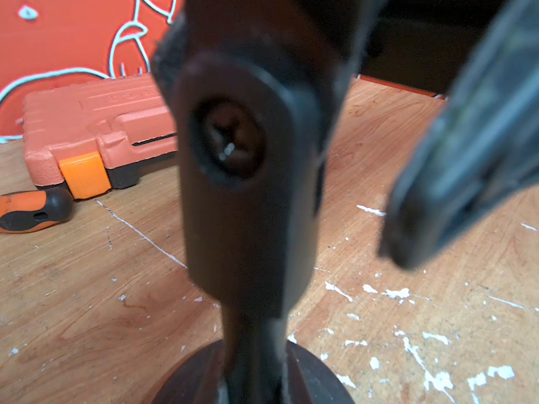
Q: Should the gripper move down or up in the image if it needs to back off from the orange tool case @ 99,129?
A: down
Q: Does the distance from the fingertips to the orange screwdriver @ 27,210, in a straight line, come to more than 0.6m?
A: No
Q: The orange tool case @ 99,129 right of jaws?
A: No
